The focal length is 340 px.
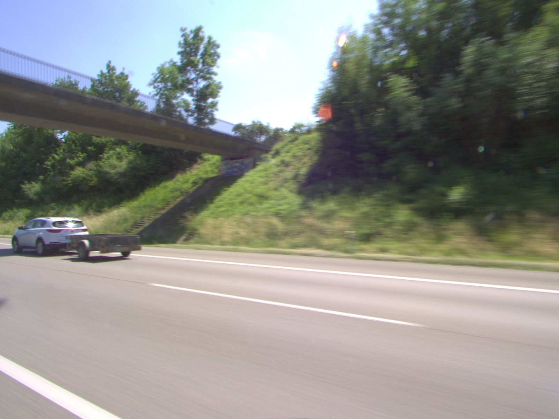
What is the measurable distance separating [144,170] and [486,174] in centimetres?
3288

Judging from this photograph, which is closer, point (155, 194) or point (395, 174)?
point (395, 174)

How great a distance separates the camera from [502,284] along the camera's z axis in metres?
7.85

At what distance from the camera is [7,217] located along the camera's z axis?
156 feet

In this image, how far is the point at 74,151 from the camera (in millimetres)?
51651

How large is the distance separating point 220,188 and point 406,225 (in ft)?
61.9

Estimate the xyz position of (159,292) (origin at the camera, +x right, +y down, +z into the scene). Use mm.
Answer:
(-2541, 1692, 7460)

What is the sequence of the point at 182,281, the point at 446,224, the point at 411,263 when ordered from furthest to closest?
the point at 446,224
the point at 411,263
the point at 182,281

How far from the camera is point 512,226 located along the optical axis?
1349 centimetres

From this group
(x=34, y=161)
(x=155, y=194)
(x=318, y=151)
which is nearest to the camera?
(x=318, y=151)

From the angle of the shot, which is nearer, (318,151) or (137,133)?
(137,133)

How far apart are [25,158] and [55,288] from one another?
57180 millimetres

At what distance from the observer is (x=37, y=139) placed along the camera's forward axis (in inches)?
2234

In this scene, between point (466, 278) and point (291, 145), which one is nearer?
point (466, 278)

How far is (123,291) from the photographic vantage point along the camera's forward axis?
24.8ft

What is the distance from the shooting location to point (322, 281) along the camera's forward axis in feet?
27.5

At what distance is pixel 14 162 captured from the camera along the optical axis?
55.7 meters

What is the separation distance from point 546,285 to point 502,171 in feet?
38.5

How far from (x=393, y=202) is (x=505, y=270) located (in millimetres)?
7878

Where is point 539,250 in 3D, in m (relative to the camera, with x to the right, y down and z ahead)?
(9.67, 1.47, 12.11)

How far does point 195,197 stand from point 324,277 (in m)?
23.6

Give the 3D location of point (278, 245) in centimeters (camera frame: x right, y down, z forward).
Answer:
(0, 186, 1851)

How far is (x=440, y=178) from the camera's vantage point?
61.3 ft
